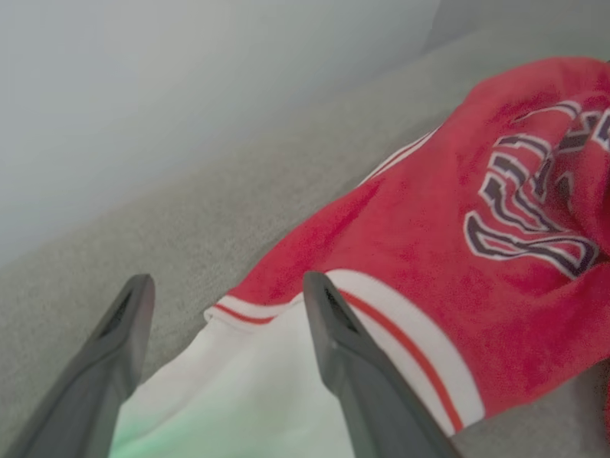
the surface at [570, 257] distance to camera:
22 cm
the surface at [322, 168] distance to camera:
27 cm
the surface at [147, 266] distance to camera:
21 cm
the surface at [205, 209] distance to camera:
24 cm
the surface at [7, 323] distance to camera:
18 cm
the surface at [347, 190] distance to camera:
26 cm
